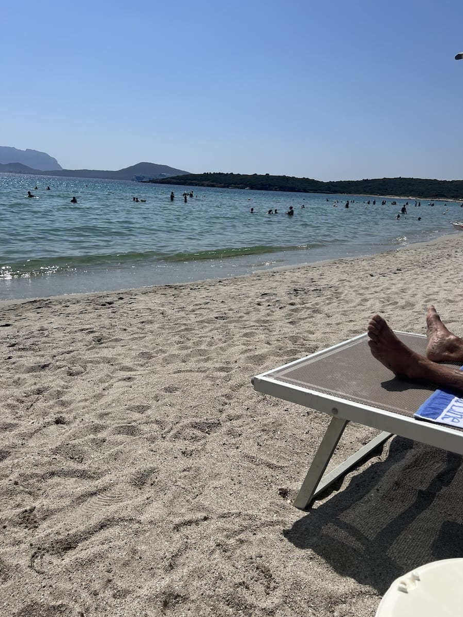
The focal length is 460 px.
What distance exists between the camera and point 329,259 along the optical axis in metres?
12.5

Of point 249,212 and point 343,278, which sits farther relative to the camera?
point 249,212

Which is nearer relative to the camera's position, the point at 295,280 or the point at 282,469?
the point at 282,469

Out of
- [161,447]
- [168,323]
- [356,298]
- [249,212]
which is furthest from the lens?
[249,212]

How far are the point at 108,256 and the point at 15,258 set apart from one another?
6.80ft

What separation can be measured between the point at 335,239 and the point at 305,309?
495 inches

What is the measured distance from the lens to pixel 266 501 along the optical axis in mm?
2165

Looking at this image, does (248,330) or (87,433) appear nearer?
(87,433)

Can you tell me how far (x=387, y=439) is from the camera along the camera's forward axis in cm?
275

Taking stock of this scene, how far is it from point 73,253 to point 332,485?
398 inches

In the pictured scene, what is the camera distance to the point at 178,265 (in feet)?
35.3

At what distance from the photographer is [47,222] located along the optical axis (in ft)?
55.2

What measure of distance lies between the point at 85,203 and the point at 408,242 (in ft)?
69.1

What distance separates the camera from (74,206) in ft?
88.5

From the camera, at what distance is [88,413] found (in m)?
2.99

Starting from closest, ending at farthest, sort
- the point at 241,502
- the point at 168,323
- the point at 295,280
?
the point at 241,502
the point at 168,323
the point at 295,280

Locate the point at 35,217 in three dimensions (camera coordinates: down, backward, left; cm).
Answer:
(-364, -1850, 787)

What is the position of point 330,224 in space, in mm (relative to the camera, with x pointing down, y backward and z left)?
(-4596, -25030, -5408)

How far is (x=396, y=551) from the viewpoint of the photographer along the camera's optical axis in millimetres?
1850

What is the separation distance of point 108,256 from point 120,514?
9.70 meters

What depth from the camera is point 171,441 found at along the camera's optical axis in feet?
8.77

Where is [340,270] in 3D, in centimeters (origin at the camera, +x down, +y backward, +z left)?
(-81, -964, -229)

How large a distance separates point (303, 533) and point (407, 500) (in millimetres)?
571
